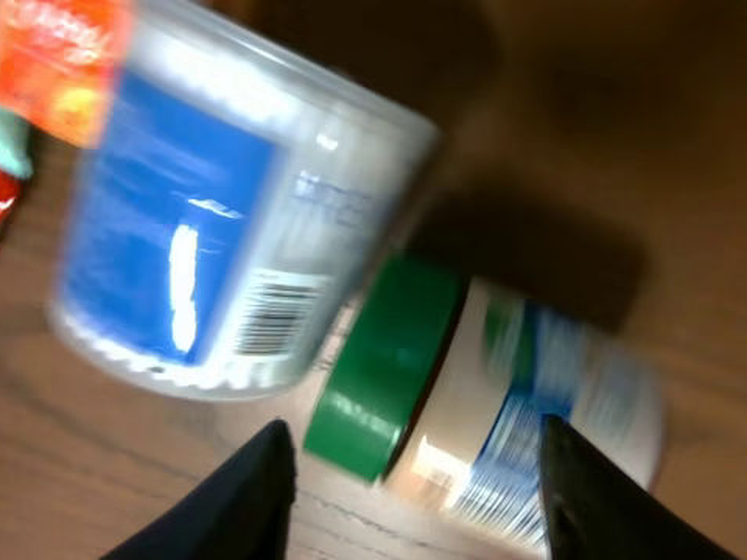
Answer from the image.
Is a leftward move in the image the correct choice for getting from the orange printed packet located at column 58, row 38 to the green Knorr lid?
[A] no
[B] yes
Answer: [A]
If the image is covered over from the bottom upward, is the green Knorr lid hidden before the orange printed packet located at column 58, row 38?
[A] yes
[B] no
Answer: [A]
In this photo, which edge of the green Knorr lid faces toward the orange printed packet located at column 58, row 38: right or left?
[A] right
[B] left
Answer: [B]
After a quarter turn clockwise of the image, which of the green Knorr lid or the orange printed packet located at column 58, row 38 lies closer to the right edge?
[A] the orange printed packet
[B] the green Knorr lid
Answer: [A]
